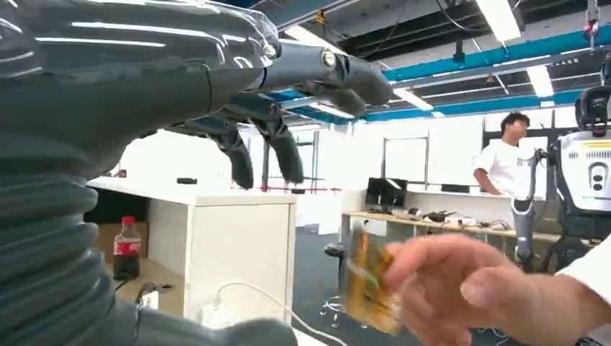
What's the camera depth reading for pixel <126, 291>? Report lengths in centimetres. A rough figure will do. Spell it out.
seventy-four centimetres

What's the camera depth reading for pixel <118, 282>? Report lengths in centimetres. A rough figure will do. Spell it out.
seventy-seven centimetres

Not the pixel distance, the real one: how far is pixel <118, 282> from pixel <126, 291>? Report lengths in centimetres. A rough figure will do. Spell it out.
five centimetres

